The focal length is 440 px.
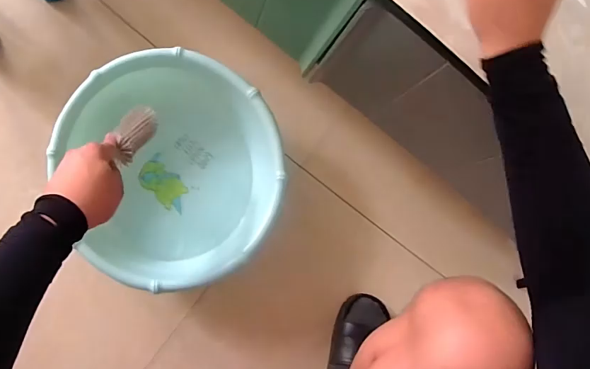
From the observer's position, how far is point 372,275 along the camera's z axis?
73.2 centimetres

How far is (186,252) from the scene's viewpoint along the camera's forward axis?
61.8cm

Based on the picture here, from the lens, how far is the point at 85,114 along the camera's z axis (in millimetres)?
589

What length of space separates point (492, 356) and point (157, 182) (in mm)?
556

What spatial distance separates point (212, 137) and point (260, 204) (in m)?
0.143

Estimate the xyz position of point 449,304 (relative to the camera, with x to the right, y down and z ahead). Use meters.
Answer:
(0.128, 0.105, 0.344)

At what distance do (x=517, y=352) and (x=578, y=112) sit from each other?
26.9cm

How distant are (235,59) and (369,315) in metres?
0.494

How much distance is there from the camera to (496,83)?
1.060ft

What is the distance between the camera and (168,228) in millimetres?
646

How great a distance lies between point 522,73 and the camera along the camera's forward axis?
31.0cm

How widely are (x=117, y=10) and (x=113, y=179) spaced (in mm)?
411

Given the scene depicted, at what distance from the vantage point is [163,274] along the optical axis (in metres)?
0.580

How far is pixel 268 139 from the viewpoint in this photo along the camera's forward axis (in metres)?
0.623

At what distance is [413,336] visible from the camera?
13.98 inches

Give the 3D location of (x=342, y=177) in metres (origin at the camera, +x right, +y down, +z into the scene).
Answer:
(0.083, -0.012, 0.758)

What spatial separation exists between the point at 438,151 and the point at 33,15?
740 millimetres

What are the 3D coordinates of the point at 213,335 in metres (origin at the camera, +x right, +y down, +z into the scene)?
(-0.139, 0.259, 0.706)
